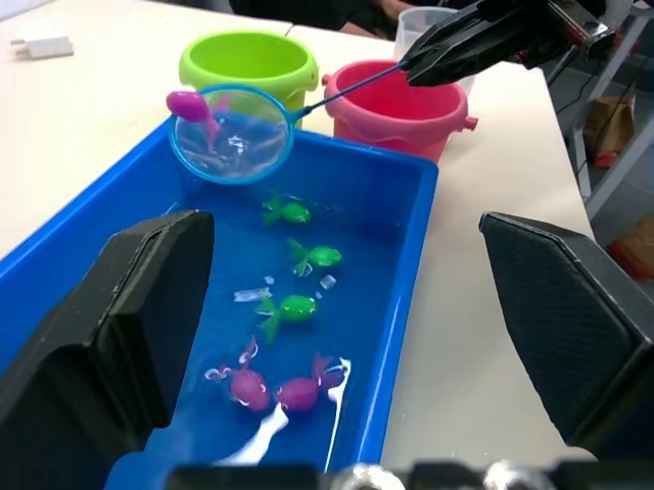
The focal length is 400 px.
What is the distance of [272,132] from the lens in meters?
0.230

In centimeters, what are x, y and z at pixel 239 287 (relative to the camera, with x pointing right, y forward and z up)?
(-5.3, 25.3, -2.5)

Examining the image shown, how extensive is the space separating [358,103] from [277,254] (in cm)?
13.5

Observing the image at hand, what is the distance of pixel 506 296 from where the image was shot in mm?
89

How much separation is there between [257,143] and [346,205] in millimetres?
86

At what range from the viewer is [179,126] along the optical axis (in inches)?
8.75

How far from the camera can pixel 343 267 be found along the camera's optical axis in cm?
27.0

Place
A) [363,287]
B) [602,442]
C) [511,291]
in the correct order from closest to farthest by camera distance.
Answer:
[602,442] < [511,291] < [363,287]

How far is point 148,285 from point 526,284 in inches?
2.74

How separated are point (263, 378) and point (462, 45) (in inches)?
7.96

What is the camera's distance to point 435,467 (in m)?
0.047

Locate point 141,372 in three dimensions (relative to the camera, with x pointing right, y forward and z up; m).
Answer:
(-0.028, 0.062, -0.019)

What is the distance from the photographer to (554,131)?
445 mm

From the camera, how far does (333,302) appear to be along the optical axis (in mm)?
248

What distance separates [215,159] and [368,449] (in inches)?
6.44

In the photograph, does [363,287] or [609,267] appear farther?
[363,287]

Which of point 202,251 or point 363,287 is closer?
point 202,251

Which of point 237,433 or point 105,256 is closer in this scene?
point 105,256

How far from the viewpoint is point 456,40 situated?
211 mm

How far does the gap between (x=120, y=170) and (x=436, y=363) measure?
8.42 inches

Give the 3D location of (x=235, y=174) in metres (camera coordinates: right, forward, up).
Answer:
(-0.048, 0.218, 0.039)

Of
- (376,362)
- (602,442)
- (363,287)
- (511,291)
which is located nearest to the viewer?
(602,442)

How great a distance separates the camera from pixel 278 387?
0.673 ft
